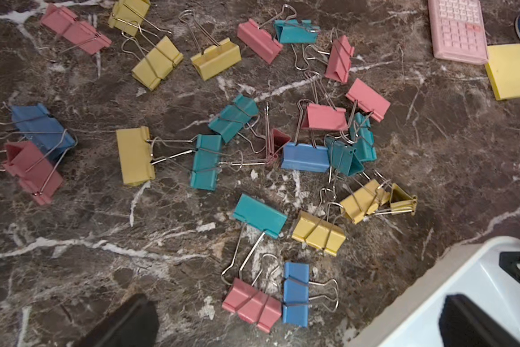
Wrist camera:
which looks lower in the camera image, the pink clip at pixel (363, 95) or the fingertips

The fingertips are lower in the camera image.

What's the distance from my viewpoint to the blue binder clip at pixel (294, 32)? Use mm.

The camera sees the blue binder clip at pixel (294, 32) at a depth of 358 millimeters.

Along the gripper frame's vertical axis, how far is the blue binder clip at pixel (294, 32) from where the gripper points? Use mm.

In the tool frame, the blue binder clip at pixel (294, 32)'s up/down displacement from the approach line is 32 millimeters up.

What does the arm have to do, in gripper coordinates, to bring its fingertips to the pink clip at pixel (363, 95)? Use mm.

The fingertips will meet the pink clip at pixel (363, 95) after a gripper-frame move of 78 millimeters right, 31 millimeters down and 280 millimeters forward.

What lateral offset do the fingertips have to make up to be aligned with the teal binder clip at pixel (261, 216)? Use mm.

The lateral move that lines the hand up with the teal binder clip at pixel (261, 216) is 37 millimeters left.

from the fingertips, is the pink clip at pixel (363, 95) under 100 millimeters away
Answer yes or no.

no

